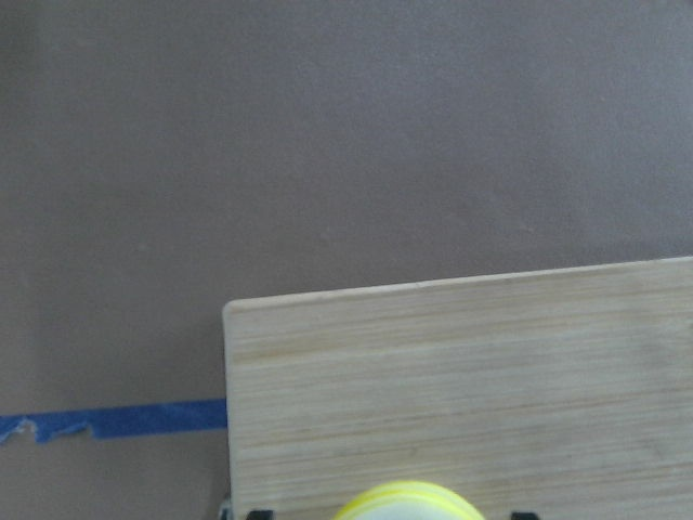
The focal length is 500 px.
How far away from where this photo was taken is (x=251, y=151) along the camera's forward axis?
190mm

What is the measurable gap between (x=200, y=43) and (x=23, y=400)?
146 millimetres

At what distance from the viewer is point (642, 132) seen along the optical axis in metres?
0.194

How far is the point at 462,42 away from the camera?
0.653 feet

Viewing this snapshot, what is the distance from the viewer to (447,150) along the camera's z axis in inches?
7.53

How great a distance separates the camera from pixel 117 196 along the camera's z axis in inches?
7.30

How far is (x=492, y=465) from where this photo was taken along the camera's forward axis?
15.7 centimetres

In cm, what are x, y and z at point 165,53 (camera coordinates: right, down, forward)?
(-7.1, -8.0, 19.5)

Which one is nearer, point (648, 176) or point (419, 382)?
point (419, 382)

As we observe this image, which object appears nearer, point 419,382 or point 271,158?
point 419,382

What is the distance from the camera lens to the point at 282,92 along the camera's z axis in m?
0.194

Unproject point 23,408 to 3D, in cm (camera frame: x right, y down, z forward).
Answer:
(-11.2, 5.2, 17.2)

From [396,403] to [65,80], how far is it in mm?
172

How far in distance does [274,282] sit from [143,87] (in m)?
0.092

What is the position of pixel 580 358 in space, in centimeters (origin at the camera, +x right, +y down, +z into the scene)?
(7.6, 3.2, 16.3)

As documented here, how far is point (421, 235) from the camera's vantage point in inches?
7.30

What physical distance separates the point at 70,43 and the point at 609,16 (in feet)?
0.705

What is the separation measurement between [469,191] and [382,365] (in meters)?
0.075

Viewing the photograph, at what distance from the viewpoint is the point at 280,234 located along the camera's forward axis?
18.4 cm

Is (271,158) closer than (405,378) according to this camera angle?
No

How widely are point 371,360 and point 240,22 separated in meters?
0.141
